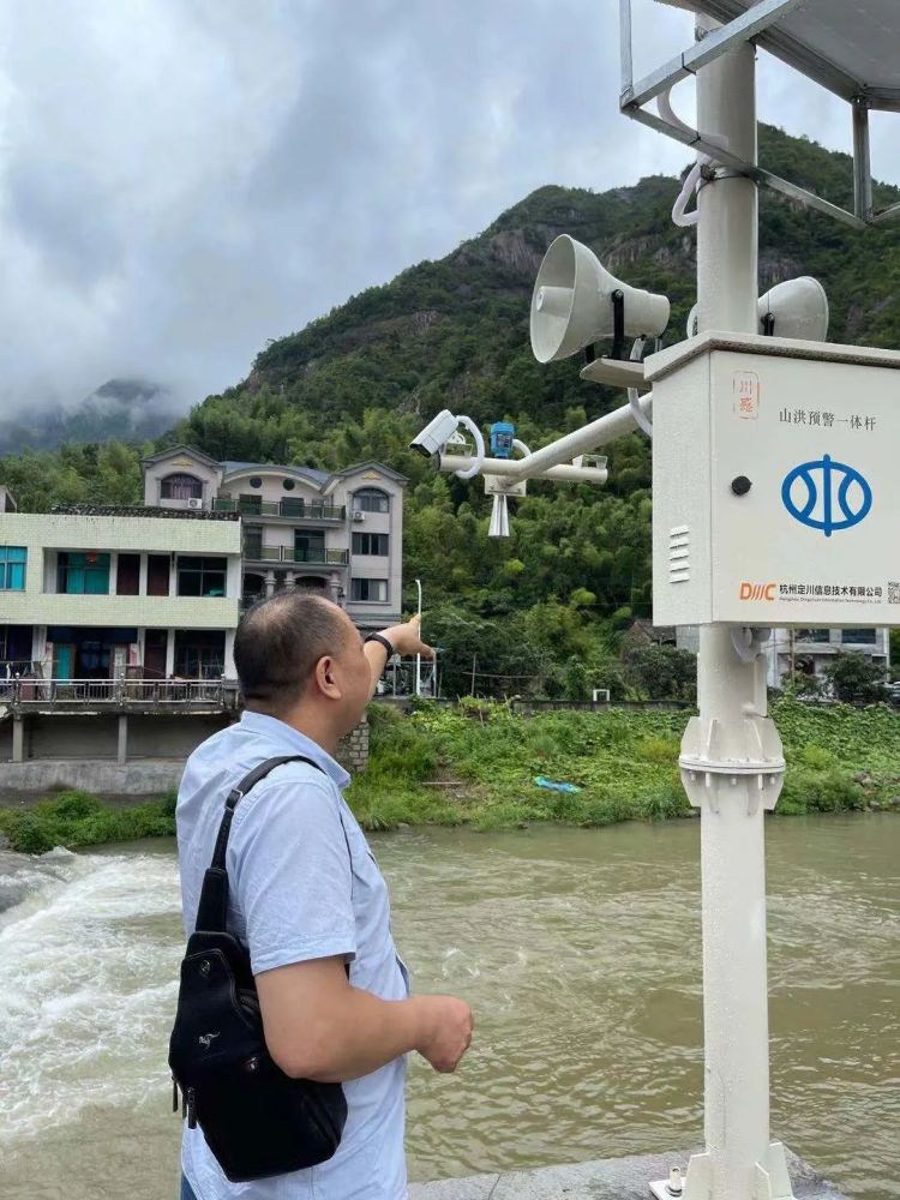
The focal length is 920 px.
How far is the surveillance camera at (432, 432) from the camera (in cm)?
352.9
